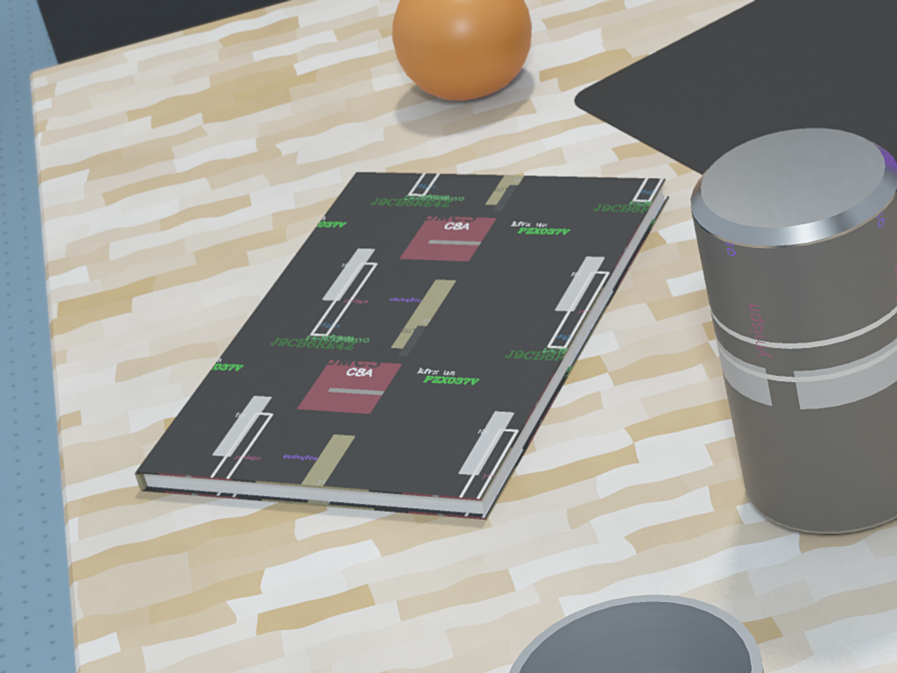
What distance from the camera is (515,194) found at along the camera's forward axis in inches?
42.23

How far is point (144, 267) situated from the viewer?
1108mm

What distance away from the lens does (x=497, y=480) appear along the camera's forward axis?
3.030 ft

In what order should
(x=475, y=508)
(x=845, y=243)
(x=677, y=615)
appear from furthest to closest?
(x=475, y=508), (x=845, y=243), (x=677, y=615)

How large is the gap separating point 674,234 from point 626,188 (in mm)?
31

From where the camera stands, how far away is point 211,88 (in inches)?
48.54

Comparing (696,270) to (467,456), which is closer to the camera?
(467,456)

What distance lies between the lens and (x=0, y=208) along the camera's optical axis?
2753 millimetres

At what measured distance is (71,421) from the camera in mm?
1023

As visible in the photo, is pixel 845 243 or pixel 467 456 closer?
pixel 845 243

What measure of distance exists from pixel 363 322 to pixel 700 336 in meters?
0.13

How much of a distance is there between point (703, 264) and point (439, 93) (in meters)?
0.34

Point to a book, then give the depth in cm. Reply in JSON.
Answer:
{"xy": [410, 344], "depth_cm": 99.8}

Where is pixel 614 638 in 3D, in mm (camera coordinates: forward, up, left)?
(747, -86, -47)

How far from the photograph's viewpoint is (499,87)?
45.46 inches

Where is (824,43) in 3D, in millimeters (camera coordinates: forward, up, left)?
(1140, 127, -164)

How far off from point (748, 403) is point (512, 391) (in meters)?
0.13

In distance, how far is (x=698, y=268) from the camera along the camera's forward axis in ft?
3.33
